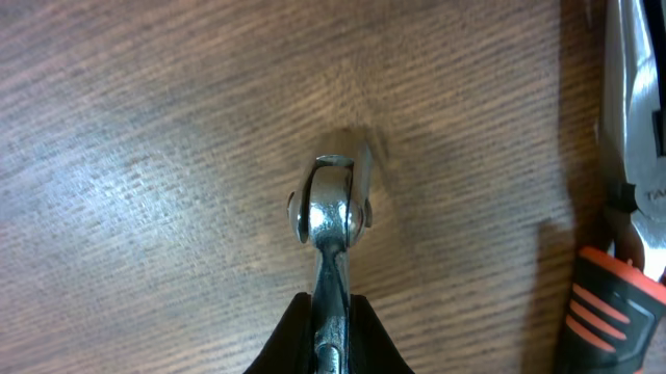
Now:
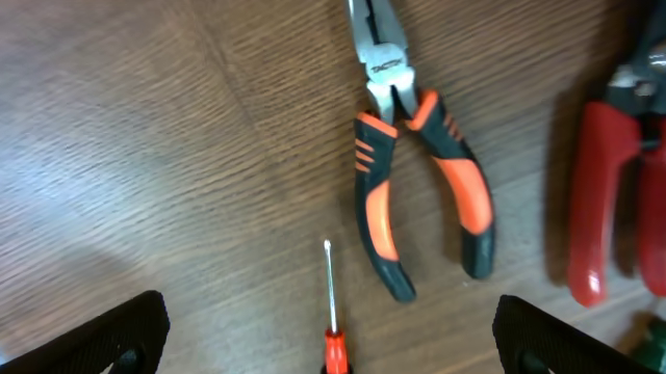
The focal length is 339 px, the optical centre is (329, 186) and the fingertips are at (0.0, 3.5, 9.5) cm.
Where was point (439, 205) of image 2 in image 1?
out of view
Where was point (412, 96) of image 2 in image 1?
out of view
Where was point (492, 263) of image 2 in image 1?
out of view
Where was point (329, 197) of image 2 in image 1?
[510, 354]
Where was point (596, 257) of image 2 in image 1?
out of view
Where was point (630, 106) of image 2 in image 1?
out of view
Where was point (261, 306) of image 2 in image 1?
out of view
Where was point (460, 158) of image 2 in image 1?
out of view
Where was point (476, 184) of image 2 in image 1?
out of view
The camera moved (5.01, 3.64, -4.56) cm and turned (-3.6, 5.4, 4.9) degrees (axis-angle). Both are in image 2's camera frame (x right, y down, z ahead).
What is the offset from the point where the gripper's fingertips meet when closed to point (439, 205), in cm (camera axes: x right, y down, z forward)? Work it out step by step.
Match in image 1: out of view, so can't triangulate
Depth by eye ≈ 16.1 cm
Right of the camera = (x − centre x) × depth ÷ focal length = (439 − 329) × 16.1 ÷ 339 = 5.2 cm
Down from the camera = (y − centre y) × depth ÷ focal length = (205 − 186) × 16.1 ÷ 339 = 0.9 cm
From the fingertips = (right, down, depth) − fingertips = (5.2, 0.9, 16.1) − (0.0, 3.5, 9.5) = (5.2, -2.6, 6.6) cm
Is that point where the fingertips would close? no
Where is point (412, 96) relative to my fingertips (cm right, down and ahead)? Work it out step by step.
Match in image 1: out of view, so can't triangulate
Depth by eye ≈ 13.4 cm
Right of the camera = (x − centre x) × depth ÷ focal length = (412 − 329) × 13.4 ÷ 339 = 3.3 cm
Down from the camera = (y − centre y) × depth ÷ focal length = (96 − 186) × 13.4 ÷ 339 = -3.6 cm
From the fingertips = (right, down, depth) − fingertips = (3.3, -3.6, 13.4) − (0.0, 3.5, 9.5) = (3.3, -7.1, 3.9) cm
Is that point where the fingertips would close? no
